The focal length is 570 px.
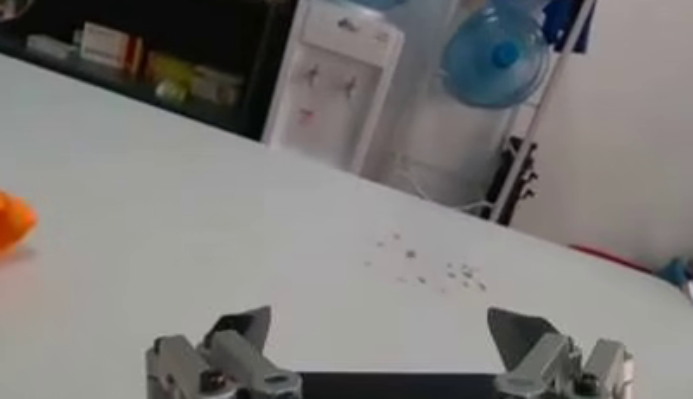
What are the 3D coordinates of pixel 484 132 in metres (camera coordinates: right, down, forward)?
(0.463, -0.226, 1.909)

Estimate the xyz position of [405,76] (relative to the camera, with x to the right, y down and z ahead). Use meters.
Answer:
(0.191, -0.399, 1.851)

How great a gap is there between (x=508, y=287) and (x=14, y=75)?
1.835ft

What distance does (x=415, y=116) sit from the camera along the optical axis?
6.252 feet

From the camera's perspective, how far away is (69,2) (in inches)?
72.86

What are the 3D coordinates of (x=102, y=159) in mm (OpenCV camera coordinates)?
(-214, -35, 504)

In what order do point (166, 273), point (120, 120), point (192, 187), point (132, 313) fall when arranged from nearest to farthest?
point (132, 313), point (166, 273), point (192, 187), point (120, 120)

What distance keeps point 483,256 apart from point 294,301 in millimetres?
242

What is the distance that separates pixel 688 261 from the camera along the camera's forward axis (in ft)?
6.634

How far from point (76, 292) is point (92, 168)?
0.173m

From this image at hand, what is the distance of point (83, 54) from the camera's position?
179.6 cm

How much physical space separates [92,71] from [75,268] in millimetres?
1541

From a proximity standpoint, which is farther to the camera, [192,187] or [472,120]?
[472,120]

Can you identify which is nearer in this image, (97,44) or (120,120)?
(120,120)

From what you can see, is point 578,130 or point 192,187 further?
point 578,130

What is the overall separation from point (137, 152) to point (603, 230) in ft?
6.071

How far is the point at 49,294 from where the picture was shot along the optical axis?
335 mm

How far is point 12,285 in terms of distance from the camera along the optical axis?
13.02 inches

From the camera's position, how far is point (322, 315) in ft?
1.316

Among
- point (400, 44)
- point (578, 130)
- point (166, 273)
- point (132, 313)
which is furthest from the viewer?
point (578, 130)

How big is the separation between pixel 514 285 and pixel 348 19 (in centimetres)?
109.4

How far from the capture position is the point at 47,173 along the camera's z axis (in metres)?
0.453

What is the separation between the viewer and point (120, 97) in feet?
2.129
